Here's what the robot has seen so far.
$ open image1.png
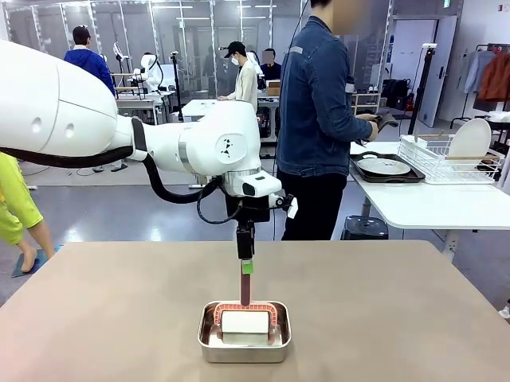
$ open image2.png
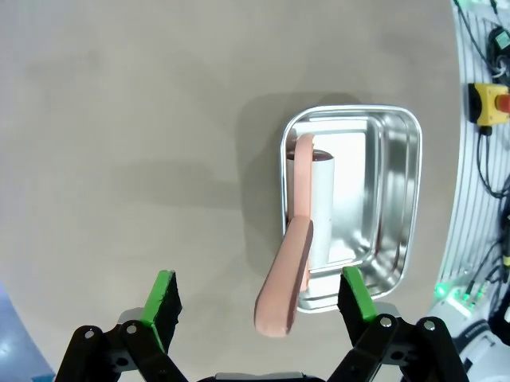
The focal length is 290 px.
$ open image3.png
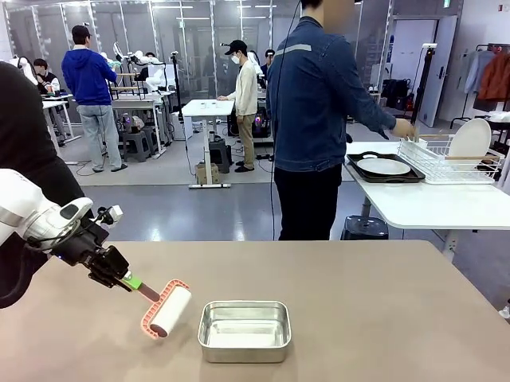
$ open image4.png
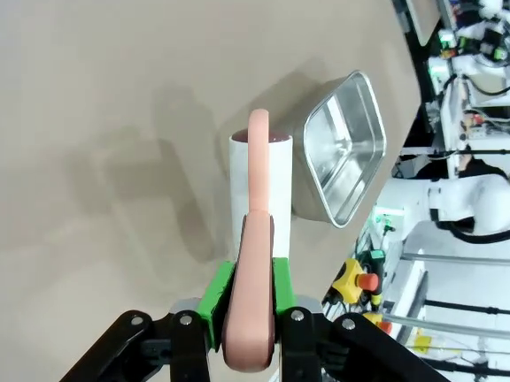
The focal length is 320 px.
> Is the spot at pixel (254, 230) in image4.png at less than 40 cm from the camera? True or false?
True
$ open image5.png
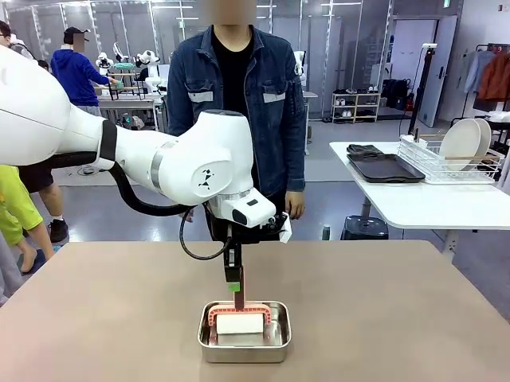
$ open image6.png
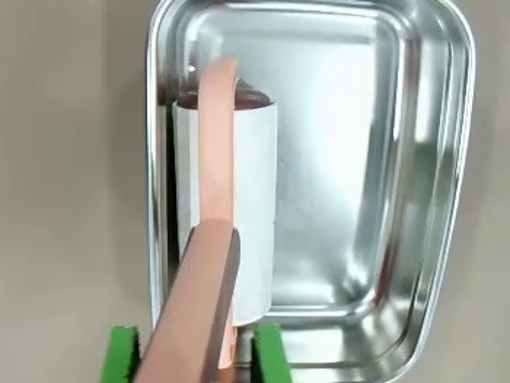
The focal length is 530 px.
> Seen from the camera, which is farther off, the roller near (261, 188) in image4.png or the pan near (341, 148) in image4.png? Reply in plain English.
That would be the pan.
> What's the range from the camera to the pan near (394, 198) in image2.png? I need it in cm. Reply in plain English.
It's roughly 26.6 cm from the lens.
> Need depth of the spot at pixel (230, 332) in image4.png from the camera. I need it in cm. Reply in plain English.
That's 10.6 cm.
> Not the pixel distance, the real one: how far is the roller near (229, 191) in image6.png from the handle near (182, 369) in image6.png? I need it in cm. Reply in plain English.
~8.4 cm
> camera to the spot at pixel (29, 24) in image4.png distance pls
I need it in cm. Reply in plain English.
Its depth is about 15.6 cm.
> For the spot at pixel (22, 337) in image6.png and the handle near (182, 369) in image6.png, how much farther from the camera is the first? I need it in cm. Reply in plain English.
Close to 16.5 cm.
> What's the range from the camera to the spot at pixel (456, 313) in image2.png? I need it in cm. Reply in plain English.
50.5 cm from the camera.
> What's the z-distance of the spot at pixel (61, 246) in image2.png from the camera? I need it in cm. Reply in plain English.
25.5 cm or so.
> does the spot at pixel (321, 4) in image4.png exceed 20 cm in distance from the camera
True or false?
True
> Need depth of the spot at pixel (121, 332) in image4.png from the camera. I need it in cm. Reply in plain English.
It's roughly 9.4 cm from the lens.
